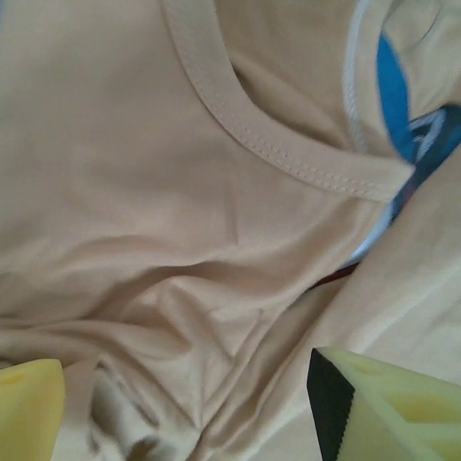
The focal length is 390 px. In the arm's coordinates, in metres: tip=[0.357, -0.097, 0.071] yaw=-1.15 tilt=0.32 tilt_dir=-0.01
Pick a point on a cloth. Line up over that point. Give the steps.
Cloth: pixel (157, 199)
Where the gripper would land: (168, 302)
Gap right in the image ≈ -0.002 m
Gap up in the image ≈ 0.037 m
Image right, in the arm's axes = (cos(yaw), sin(yaw)) = (cos(-1.15), sin(-1.15)) = (0.408, -0.913)
Image up, in the arm's axes = (-sin(yaw), cos(yaw)) = (0.913, 0.408)
Move = gap right * image right + gap up * image up = -0.002 * (0.408, -0.913) + 0.037 * (0.913, 0.408) = (0.033, 0.017) m
Goal = tip + move = (0.357, -0.097) + (0.033, 0.017) = (0.390, -0.080) m
Distance to move = sqrt(0.033^2 + 0.017^2) = 0.037 m
Lined up already (within 0.02 m)? 0.037 >= 0.02, so no
